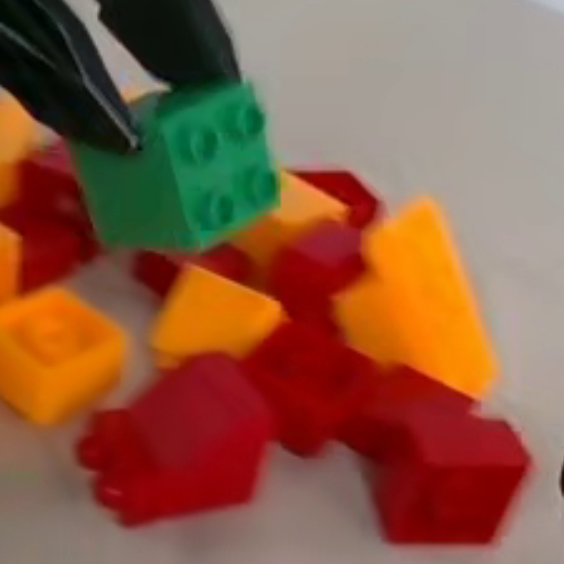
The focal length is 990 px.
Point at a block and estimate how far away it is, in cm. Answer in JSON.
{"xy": [186, 164], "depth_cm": 23.8}
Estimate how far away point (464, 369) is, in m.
0.303
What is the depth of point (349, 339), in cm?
30.8
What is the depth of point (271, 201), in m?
0.256
